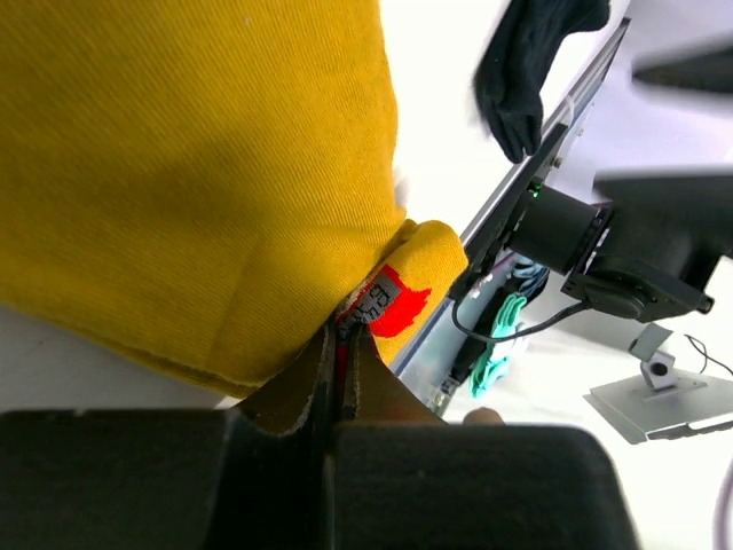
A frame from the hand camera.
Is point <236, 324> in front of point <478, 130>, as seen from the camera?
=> yes
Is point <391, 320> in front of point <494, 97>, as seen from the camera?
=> yes
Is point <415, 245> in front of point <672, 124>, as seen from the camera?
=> yes
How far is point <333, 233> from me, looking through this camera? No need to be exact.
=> around 0.11 m
